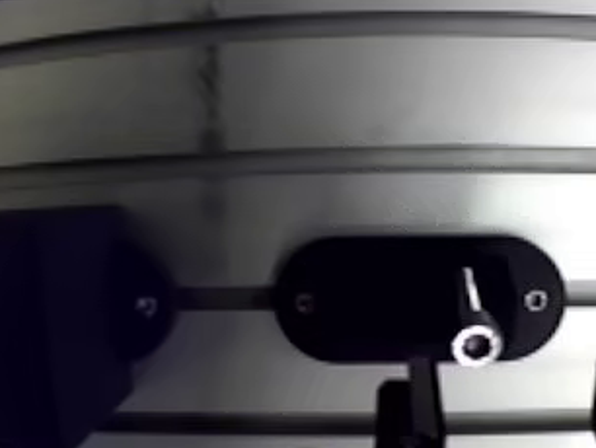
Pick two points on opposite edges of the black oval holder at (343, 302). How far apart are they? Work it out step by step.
Actual size ≈ 10.3 cm
Edge pixels: (275, 312), (563, 312)
Apparent size = 563 - 275 = 288 px
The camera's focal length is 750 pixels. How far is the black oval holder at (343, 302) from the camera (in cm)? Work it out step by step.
Depth = focal length · actual size / apparent size = 750 · 10.3 / 288 = 26.8 cm
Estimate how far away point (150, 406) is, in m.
0.285
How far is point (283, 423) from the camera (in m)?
0.291
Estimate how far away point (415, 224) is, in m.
0.269
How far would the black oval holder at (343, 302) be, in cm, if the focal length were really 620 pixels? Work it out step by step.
Depth = focal length · actual size / apparent size = 620 · 10.3 / 288 = 22.2 cm
